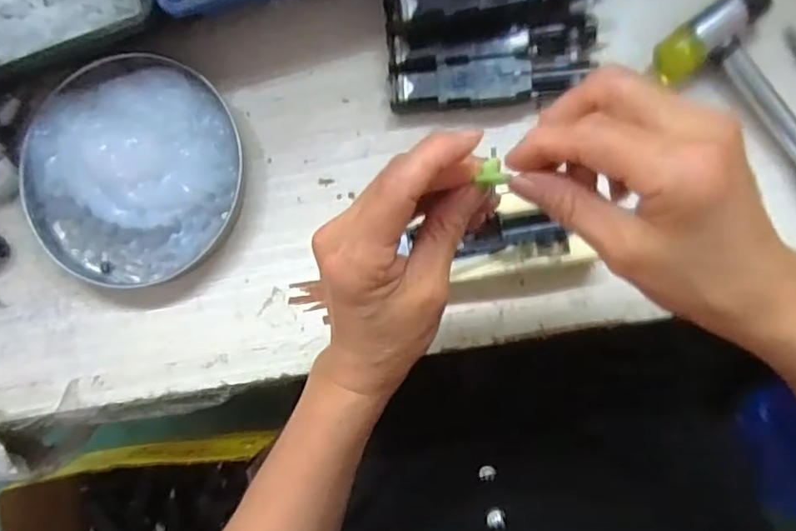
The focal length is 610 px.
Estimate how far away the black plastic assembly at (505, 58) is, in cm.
35.8
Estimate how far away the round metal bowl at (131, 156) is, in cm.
37.9
